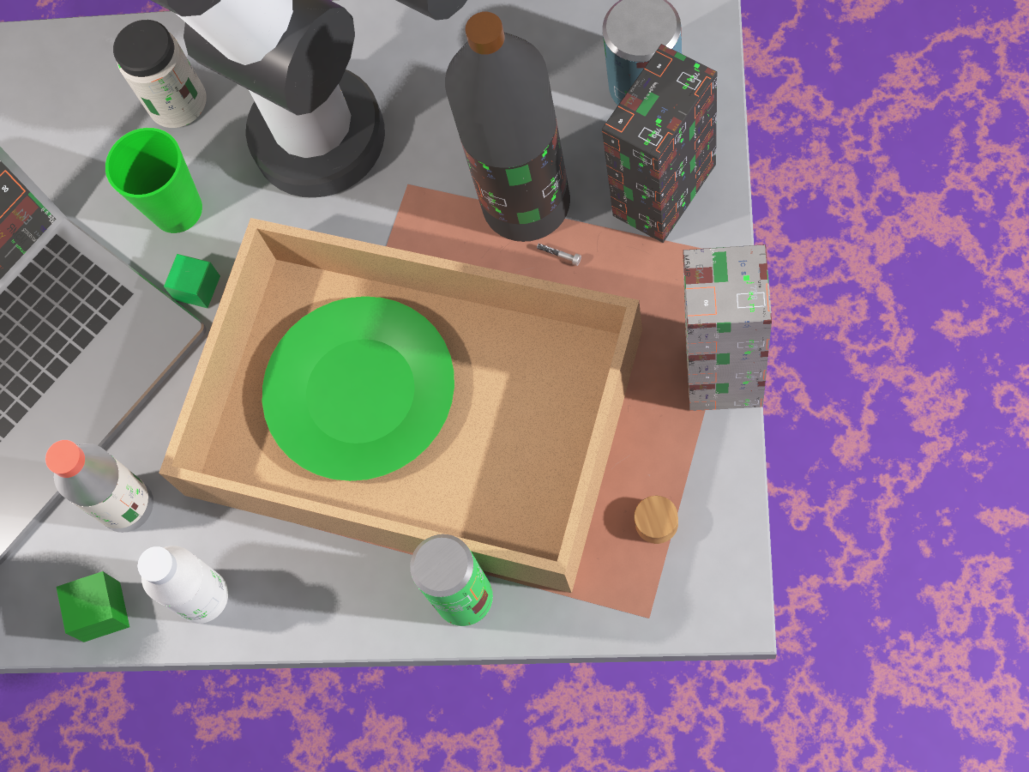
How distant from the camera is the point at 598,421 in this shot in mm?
1377

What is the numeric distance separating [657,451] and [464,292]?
0.239 meters

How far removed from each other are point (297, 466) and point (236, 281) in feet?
0.598

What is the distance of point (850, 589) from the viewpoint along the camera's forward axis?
229.6 cm

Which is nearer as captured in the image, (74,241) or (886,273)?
(74,241)

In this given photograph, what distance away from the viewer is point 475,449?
145.7 centimetres

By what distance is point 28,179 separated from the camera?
151.6 cm

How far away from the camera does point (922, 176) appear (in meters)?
2.504

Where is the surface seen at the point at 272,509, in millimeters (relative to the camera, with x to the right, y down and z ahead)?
(-221, 113, 1424)

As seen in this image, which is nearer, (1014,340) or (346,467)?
(346,467)

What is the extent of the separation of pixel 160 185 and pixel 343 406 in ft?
1.016

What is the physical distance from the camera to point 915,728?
7.281 feet

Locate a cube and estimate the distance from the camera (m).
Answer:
(192, 280), 1.514 m

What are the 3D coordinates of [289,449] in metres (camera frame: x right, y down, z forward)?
(-0.211, 0.060, 1.463)

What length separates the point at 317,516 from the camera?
139.5 centimetres

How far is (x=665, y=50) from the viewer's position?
1.379 metres

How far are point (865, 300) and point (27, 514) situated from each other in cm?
142.0

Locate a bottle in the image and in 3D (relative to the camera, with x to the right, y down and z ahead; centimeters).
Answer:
[99,485], at (-36.3, 8.7, 136.8)

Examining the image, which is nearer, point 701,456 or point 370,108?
point 701,456
